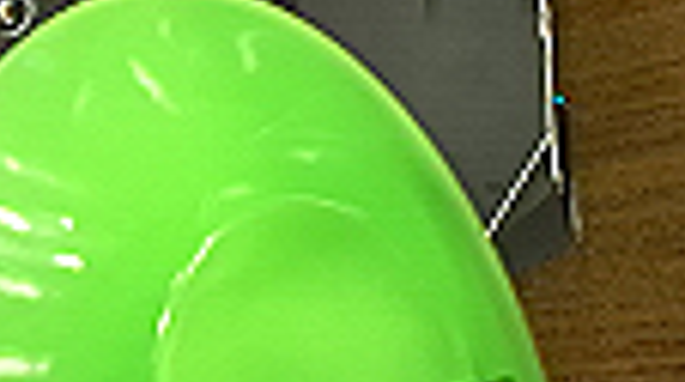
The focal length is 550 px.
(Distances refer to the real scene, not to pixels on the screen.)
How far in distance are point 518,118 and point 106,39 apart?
351 mm

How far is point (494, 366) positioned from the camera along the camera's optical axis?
0.417 feet

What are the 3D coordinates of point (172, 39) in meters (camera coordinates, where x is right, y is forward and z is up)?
(-0.049, 0.166, 0.045)

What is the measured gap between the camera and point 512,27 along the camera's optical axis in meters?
0.456

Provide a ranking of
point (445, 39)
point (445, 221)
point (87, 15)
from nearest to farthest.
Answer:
point (445, 221)
point (87, 15)
point (445, 39)

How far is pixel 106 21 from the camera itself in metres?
0.167

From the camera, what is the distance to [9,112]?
184mm

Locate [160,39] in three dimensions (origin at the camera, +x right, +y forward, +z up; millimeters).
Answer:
(-53, 167, 45)

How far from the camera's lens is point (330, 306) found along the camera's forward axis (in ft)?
0.590

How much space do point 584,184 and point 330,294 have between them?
44.6 cm

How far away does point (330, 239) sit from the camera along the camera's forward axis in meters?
0.179

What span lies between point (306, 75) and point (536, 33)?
0.365m

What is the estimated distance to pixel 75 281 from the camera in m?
0.196

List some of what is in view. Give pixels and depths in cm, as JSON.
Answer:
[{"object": "bright green bowl", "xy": [197, 239], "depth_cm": 20.0}]

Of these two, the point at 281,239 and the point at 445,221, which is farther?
the point at 281,239

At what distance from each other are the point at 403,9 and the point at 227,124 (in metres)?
0.356

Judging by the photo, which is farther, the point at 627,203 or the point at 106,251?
the point at 627,203

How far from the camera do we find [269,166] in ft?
0.603
